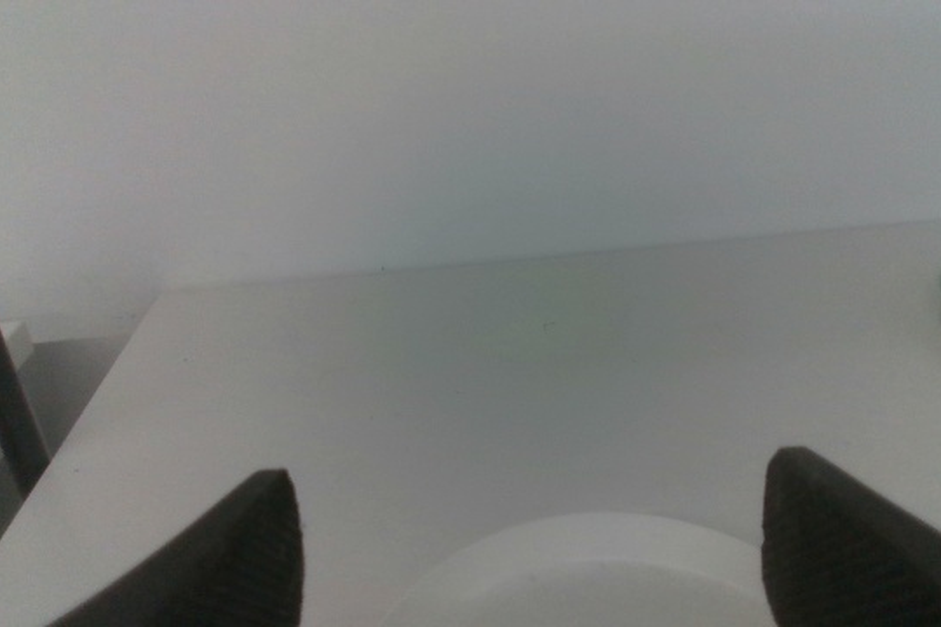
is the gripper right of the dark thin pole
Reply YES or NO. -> YES
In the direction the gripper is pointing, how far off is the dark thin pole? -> 275 mm
